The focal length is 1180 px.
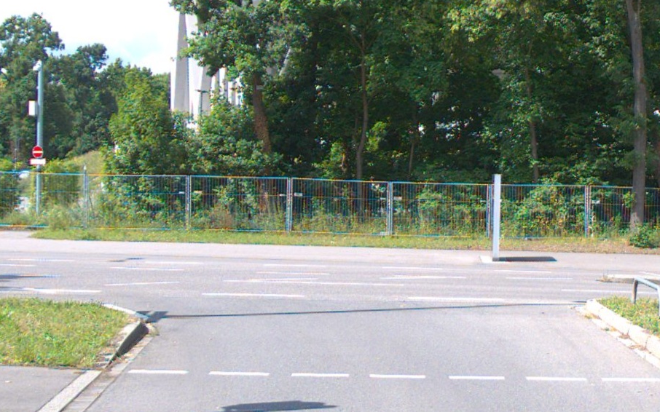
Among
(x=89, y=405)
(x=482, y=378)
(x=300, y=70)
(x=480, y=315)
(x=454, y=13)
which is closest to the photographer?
(x=89, y=405)

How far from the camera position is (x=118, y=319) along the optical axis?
13.1m

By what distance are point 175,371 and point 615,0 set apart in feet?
94.3

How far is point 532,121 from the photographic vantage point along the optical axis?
141ft

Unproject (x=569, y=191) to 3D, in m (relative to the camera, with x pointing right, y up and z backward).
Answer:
(8.99, 0.51, -43.70)

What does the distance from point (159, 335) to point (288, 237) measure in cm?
2808

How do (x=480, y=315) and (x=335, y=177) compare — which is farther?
(x=335, y=177)

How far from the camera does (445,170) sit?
4482 cm

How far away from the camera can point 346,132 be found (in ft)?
151

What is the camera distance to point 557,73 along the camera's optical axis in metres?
51.9

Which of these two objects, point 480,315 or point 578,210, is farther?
point 578,210

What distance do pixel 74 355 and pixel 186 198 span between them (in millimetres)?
32826

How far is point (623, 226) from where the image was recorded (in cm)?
4224

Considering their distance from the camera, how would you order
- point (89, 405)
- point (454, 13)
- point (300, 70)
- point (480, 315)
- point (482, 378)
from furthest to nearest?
point (300, 70), point (454, 13), point (480, 315), point (482, 378), point (89, 405)

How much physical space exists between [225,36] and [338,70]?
5.05 metres

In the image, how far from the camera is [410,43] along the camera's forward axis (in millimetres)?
44416

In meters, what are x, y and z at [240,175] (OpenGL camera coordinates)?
(-3.28, 1.11, -44.58)

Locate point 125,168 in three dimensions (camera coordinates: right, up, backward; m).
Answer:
(-7.27, 1.29, -43.47)

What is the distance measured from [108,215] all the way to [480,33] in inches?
591

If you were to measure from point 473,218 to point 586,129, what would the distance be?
515 centimetres

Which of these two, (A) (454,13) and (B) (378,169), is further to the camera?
(B) (378,169)

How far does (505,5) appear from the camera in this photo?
3781 centimetres

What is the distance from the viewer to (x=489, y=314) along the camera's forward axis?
1537 centimetres
